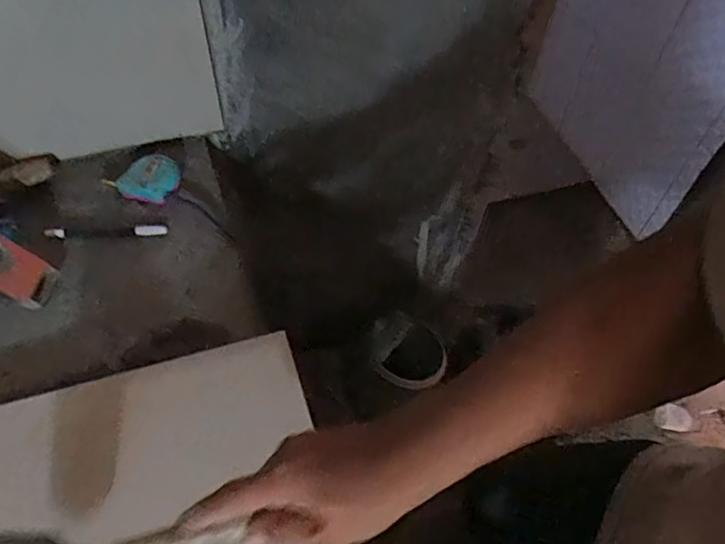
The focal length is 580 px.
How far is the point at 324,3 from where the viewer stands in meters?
0.721

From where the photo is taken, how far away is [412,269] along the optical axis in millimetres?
1232

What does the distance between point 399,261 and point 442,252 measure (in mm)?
92

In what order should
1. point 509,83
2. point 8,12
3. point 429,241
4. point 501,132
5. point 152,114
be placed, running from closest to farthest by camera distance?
1. point 8,12
2. point 152,114
3. point 509,83
4. point 501,132
5. point 429,241

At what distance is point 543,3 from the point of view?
0.741 meters

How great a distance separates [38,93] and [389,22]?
17.98 inches

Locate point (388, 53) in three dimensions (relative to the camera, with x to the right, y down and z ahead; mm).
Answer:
(38, -315, 830)

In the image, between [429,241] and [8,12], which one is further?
[429,241]

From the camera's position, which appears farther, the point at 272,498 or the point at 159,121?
the point at 159,121

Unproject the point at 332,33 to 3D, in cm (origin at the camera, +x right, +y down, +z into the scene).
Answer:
(-4.0, -31.4, 75.8)

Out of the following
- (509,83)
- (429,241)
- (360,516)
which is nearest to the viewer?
(360,516)

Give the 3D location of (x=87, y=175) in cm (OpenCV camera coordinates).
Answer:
(-36.1, -12.6, 75.4)

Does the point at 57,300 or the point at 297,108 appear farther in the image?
the point at 297,108

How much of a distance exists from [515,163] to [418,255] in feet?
0.914

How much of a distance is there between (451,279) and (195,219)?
0.685m

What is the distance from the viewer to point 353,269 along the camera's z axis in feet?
3.992

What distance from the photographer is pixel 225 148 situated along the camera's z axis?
840 millimetres

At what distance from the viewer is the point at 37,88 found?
2.322ft

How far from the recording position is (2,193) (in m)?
0.703

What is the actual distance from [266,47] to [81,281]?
0.371 meters

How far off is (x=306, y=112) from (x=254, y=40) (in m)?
0.152

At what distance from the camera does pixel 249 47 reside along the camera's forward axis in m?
0.737

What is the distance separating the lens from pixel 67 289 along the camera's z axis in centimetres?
66.1
